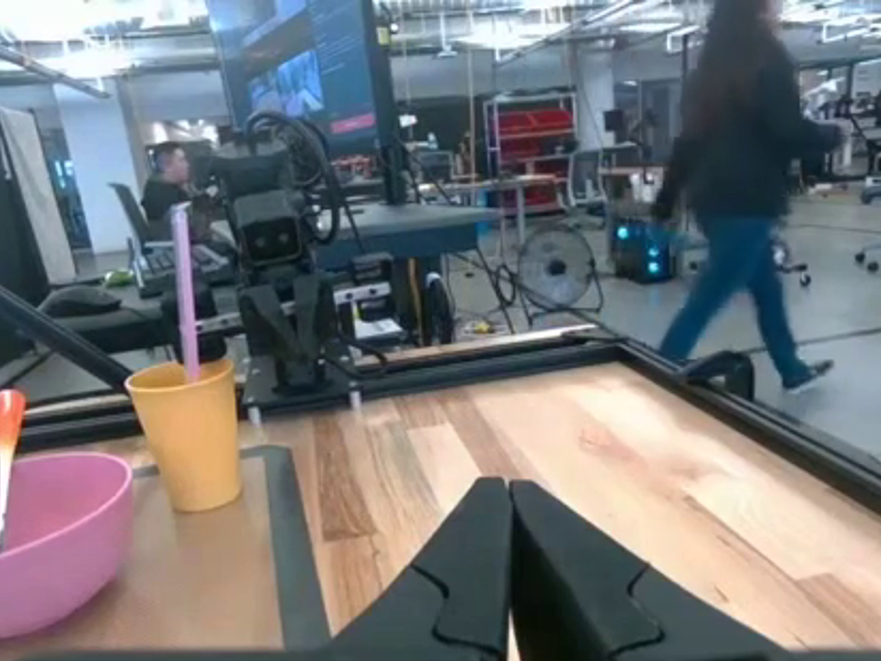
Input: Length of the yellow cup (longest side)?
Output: 4.6 inches
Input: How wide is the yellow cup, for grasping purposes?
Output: 2.5 inches
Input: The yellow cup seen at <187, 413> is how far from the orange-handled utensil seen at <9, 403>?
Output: 4.8 inches
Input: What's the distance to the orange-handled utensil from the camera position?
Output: 19.1 inches
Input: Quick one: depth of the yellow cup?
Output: 19.7 inches
